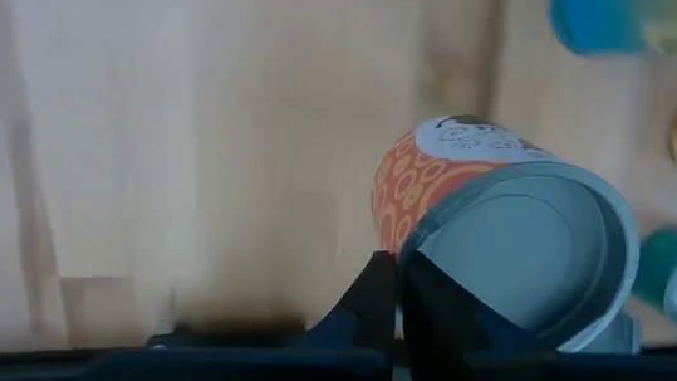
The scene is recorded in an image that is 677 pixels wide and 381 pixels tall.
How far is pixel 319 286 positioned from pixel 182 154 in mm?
136

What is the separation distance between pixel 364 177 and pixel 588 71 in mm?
157

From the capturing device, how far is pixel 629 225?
0.105 m

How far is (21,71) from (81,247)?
114 millimetres

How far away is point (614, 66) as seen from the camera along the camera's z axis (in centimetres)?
24.4

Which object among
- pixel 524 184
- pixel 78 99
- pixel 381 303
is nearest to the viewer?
pixel 381 303

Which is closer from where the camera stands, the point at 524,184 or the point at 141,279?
the point at 524,184

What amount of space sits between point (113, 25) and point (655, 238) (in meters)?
0.385

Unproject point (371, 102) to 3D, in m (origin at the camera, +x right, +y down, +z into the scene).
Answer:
(0.022, -0.059, 0.275)

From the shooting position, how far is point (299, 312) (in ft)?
1.033

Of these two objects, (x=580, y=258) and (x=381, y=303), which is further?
(x=580, y=258)

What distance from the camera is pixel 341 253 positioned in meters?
0.305

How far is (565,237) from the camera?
0.373ft

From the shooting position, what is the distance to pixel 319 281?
1.014 feet

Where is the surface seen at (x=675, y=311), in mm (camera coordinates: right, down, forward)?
(236, 85, 270)

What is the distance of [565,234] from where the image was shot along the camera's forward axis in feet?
0.373

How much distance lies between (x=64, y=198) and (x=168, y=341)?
0.119 meters

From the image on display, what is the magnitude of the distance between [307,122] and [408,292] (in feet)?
0.663

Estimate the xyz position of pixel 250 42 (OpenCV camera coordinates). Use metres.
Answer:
(-0.054, -0.092, 0.255)

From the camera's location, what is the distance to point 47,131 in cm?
25.6

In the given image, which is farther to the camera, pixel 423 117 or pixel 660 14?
pixel 423 117

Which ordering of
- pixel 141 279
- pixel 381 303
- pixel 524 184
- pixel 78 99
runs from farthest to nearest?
pixel 141 279 > pixel 78 99 > pixel 524 184 > pixel 381 303

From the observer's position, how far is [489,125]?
0.128 m
